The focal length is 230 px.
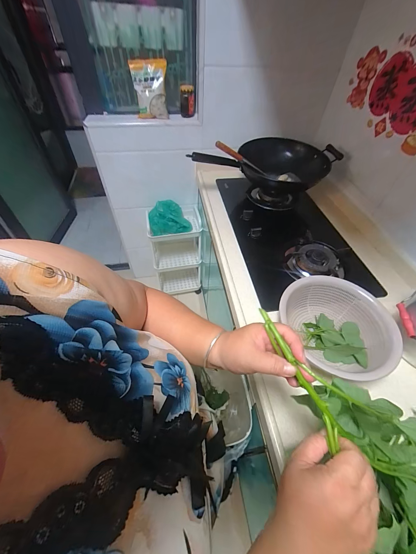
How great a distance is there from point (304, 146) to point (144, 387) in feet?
3.90

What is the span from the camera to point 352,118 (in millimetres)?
1090

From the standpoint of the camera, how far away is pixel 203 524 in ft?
0.74

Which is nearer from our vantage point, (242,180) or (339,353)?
(339,353)

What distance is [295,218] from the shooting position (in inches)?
41.22

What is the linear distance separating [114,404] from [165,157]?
47.94 inches

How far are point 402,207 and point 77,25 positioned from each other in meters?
1.43

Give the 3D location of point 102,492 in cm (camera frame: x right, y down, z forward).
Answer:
(-7.8, 15.8, 16.9)

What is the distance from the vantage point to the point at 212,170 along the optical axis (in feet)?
4.07

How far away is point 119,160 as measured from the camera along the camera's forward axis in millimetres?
1177

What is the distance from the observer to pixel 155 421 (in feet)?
0.77

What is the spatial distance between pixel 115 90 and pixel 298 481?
1.50 meters

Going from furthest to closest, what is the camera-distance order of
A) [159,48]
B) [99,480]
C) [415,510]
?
[159,48] → [415,510] → [99,480]

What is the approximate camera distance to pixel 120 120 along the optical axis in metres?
1.11

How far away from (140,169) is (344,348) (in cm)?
121.7

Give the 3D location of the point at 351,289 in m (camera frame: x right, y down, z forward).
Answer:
(0.383, 0.035, 0.618)

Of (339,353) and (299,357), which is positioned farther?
(339,353)

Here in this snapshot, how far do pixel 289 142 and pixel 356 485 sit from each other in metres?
1.21

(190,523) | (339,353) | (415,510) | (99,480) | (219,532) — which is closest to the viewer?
(99,480)

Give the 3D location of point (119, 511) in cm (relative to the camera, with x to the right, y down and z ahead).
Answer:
(-6.6, 17.5, 17.2)

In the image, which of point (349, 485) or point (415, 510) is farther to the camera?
point (415, 510)

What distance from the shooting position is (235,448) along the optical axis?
58.9 centimetres

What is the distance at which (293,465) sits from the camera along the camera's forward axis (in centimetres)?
24.5
